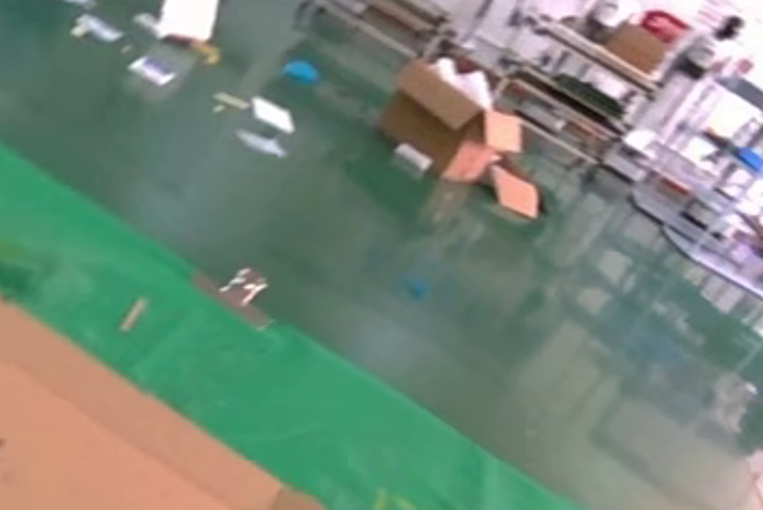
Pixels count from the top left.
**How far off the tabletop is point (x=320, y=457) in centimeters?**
Its height is 0.0cm.

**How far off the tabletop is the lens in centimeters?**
It's 33.1cm up.

